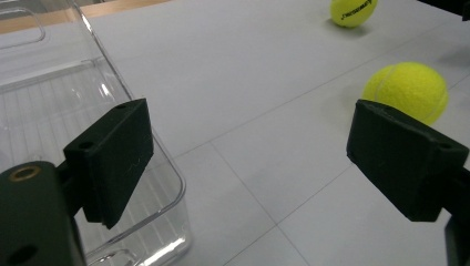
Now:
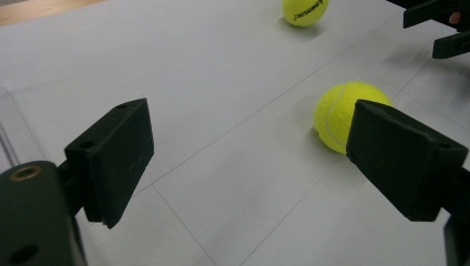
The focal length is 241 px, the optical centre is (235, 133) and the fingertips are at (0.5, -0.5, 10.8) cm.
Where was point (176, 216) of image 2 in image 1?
[230, 168]
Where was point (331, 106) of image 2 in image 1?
[382, 82]
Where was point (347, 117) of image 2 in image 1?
[397, 91]
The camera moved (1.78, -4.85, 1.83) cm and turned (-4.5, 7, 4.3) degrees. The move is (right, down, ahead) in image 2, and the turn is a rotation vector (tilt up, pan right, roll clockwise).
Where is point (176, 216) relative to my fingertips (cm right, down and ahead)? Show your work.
Match in image 1: (230, 168)
Lens distortion: small
Corrected for the turn = (230, 168) rotated by (4.5, -7, -4.3) degrees = (202, 150)
Shift in y = 150 - 216 = -66 px
Pixels from centre = 150 - 133 = 17 px
Depth = (focal length * move down - pixels from centre * move ahead) / shift = (241 * (-4.85) - 17 * 1.83) / (-66) = (-1168.85 - 31.11) / (-66) = -1199.96 / (-66) = 18.2 cm
Right of the camera = (x - centre x) * depth / focal length = (176 - 235) * 18.2 / 241 = -4.5 cm
Down from the camera = (y - centre y) * depth / focal length = (216 - 133) * 18.2 / 241 = 6.3 cm
From the fingertips = (right, down, depth) - fingertips = (-4.5, 6.3, 18.2) - (0.5, -0.5, 10.8) = (-5.0, 6.8, 7.4) cm
If I closed now, would that point be between the fingertips? no
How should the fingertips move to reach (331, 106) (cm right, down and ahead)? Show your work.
Match in image 1: (382, 82)
Lens distortion: small
Corrected for the turn = (382, 82) rotated by (4.5, -7, -4.3) degrees = (342, 56)
Shift in y = 56 - 106 = -50 px
Pixels from centre = 56 - 133 = -77 px
Depth = (focal length * move down - pixels from centre * move ahead) / shift = (241 * (-4.85) - (-77) * 1.83) / (-50) = (-1168.85 - (-140.91)) / (-50) = -1027.94 / (-50) = 20.6 cm
Right of the camera = (x - centre x) * depth / focal length = (331 - 235) * 20.6 / 241 = 8.2 cm
Down from the camera = (y - centre y) * depth / focal length = (106 - 133) * 20.6 / 241 = -2.3 cm
From the fingertips = (right, down, depth) - fingertips = (8.2, -2.3, 20.6) - (0.5, -0.5, 10.8) = (7.7, -1.8, 9.8) cm
If I closed now, would that point be between the fingertips? no
